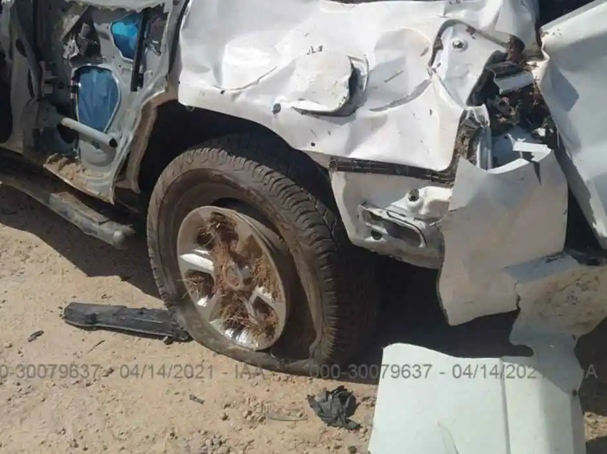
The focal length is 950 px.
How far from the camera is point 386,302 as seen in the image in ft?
11.9

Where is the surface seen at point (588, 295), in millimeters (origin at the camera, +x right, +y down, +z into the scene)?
(790, 188, 2657)

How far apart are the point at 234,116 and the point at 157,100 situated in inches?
14.2

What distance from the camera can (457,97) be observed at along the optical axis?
98.0 inches

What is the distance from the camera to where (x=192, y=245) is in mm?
3374

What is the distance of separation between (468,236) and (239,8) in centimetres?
108

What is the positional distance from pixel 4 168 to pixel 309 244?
190 cm

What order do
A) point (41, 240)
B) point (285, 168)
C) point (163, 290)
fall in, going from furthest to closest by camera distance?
1. point (41, 240)
2. point (163, 290)
3. point (285, 168)

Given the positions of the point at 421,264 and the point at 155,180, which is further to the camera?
the point at 155,180

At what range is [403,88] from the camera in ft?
8.50

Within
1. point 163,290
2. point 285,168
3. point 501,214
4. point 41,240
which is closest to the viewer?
point 501,214

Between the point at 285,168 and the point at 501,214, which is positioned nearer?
the point at 501,214

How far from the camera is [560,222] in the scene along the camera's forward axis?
99.4 inches

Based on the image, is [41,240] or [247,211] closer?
[247,211]

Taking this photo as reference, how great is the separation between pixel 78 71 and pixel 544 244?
2.07 meters

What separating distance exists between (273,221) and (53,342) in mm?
1259

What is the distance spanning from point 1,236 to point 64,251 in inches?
17.2

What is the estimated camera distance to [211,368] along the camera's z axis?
3478 millimetres

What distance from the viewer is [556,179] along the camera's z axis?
247cm

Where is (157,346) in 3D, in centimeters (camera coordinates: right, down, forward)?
(-56, 45, 367)

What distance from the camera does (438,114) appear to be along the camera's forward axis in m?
2.52

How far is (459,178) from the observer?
2.46 m

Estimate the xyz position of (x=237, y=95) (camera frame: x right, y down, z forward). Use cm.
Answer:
(-21, -41, 294)
